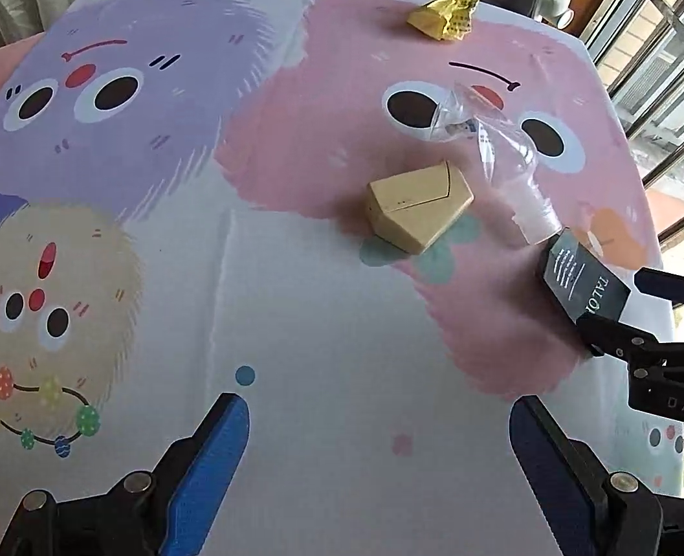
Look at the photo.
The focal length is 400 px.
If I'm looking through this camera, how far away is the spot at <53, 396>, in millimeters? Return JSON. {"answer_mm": 187}
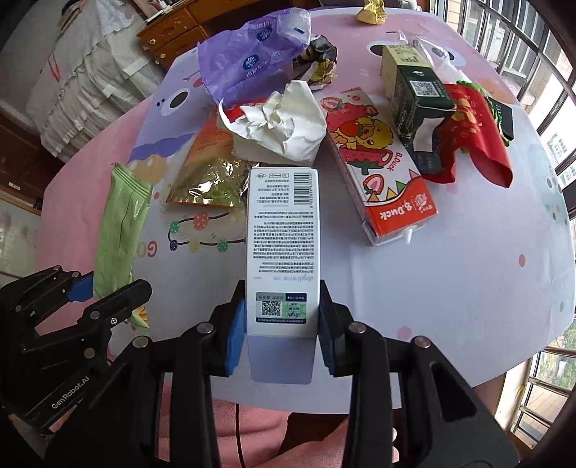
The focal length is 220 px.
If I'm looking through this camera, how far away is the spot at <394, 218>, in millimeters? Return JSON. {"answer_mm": 130}
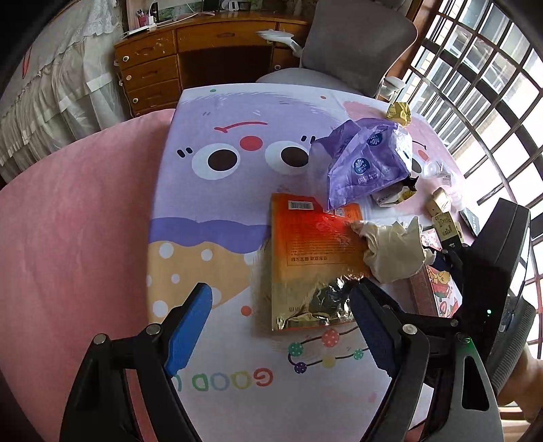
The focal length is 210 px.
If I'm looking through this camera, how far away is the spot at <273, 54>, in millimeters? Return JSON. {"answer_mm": 818}
